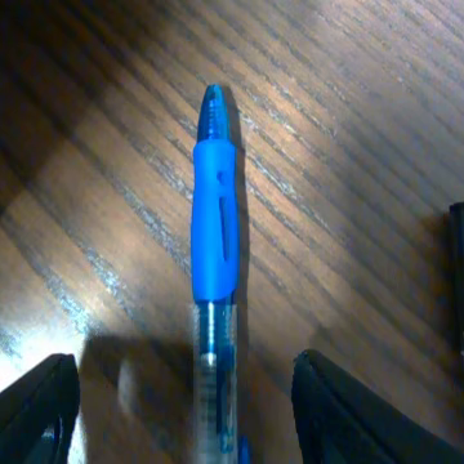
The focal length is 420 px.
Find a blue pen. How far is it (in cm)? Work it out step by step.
Pixel: (215, 240)
Edges: (192, 273), (237, 273)
Size in pixels = 237 − 192 = 45 px
True size ≈ 1.1 cm
Depth = focal length × true size / size in pixels = 420 × 1.1 / 45 = 10.3 cm
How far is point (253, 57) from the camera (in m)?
0.122
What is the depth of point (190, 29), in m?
0.122
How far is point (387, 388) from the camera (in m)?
0.108
